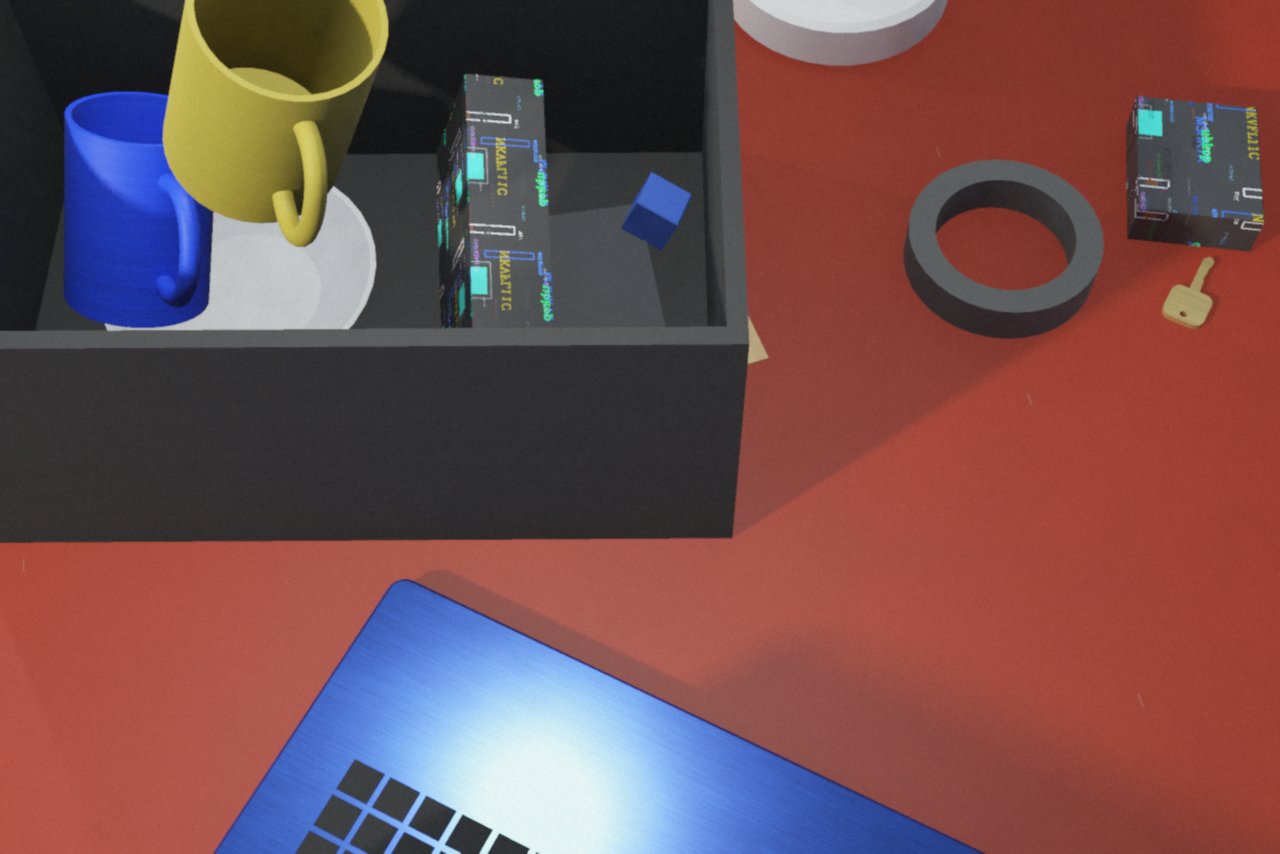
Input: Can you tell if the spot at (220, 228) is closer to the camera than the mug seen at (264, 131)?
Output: no
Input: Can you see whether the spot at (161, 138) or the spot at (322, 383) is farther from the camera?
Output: spot at (161, 138)
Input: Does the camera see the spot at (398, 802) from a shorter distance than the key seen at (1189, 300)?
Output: yes
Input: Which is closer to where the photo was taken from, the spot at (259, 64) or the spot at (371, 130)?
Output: spot at (259, 64)
